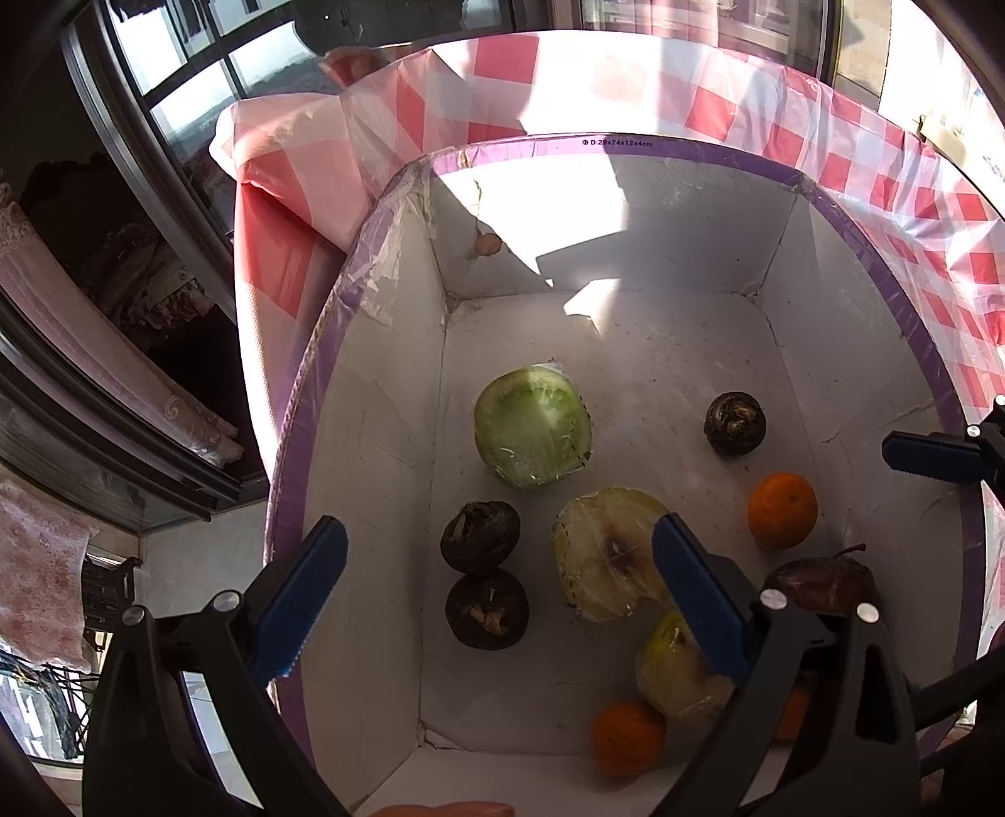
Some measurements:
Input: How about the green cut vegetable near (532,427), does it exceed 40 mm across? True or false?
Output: True.
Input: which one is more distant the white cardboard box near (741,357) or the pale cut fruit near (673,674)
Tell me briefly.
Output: The white cardboard box, I'd say.
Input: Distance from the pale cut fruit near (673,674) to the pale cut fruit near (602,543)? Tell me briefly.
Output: It's about 69 mm.
